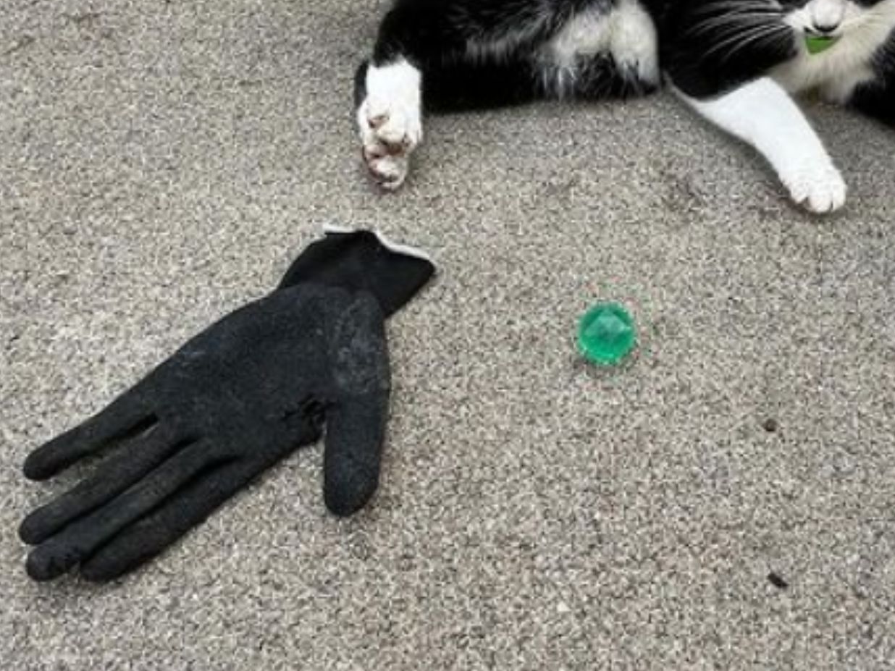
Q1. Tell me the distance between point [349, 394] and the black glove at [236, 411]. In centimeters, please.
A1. 5.1cm

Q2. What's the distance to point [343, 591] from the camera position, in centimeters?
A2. 63.8cm

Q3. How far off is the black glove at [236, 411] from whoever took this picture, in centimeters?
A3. 67.4cm

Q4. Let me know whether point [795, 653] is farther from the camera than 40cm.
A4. yep

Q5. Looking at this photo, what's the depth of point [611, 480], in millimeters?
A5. 679mm

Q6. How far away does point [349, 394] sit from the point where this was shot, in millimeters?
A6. 684mm

